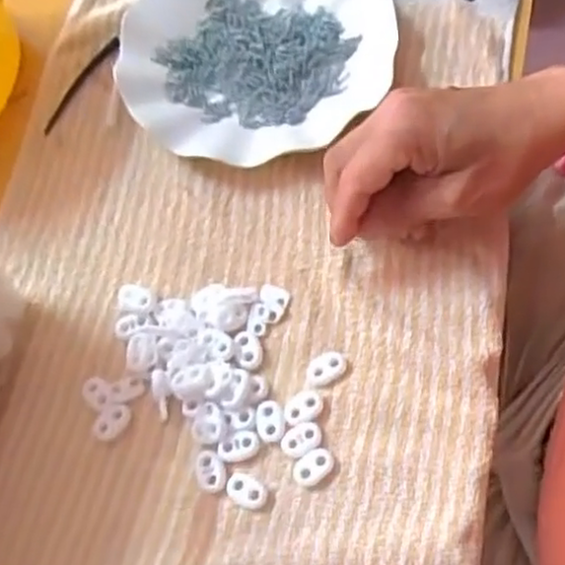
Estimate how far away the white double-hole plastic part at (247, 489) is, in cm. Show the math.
Endpoints: (225, 491), (268, 491)
Physical size: about 2.3 cm
Size in pixels = 268 - 225 = 43 px
Focal length: about 690 px
Distance from the camera = focal length * physical size / size in pixels = 690 * 2.3 / 43 = 36.9 cm
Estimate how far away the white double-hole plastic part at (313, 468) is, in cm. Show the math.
Endpoints: (295, 482), (332, 454)
Physical size: about 2.5 cm
Size in pixels = sqrt((332 - 295)^2 + (482 - 454)^2) = 46 px
Distance from the camera = focal length * physical size / size in pixels = 690 * 2.5 / 46 = 37.5 cm
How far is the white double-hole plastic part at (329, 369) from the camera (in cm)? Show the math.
Endpoints: (305, 382), (346, 359)
Physical size: about 2.6 cm
Size in pixels = sqrt((346 - 305)^2 + (382 - 359)^2) = 47 px
Distance from the camera = focal length * physical size / size in pixels = 690 * 2.6 / 47 = 38.2 cm
